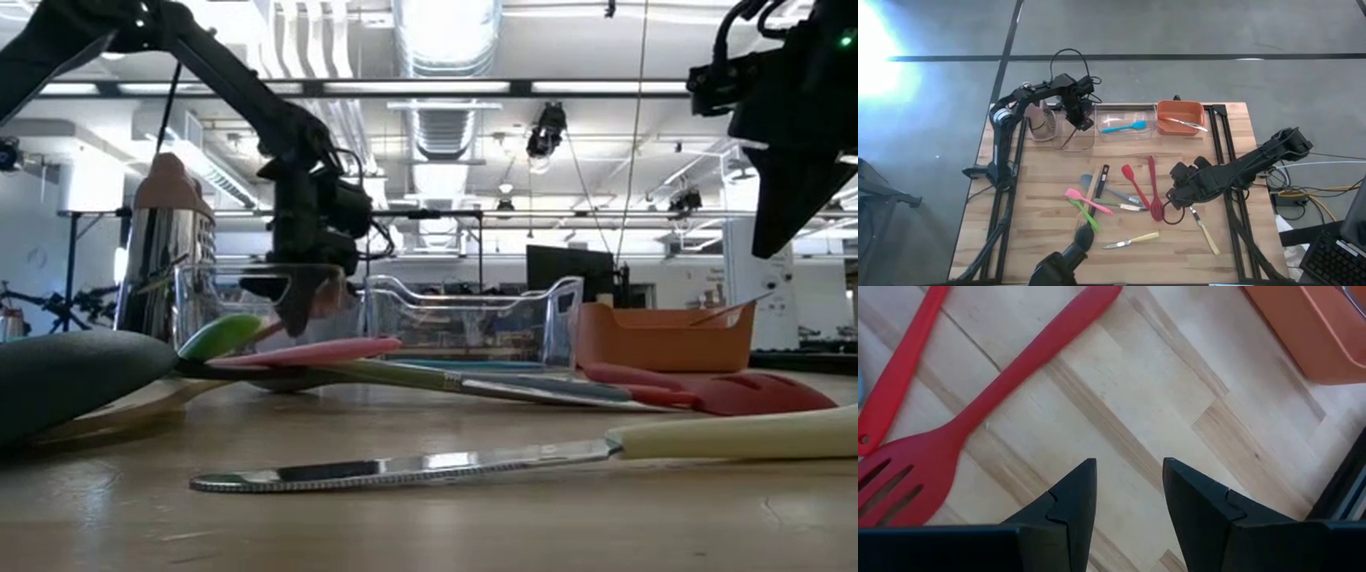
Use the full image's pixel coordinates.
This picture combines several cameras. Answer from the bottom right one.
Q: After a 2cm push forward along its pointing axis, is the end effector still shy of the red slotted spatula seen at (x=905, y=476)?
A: Yes
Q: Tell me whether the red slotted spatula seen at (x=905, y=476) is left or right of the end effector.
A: left
